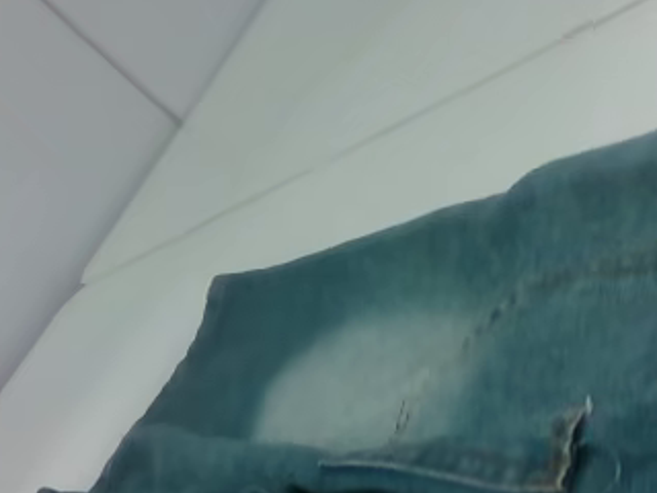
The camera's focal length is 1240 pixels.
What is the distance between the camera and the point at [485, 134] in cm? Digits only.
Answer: 58.7
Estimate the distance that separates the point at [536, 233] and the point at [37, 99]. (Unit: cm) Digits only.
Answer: 69.3
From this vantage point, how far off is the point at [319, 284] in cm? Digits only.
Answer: 57.7
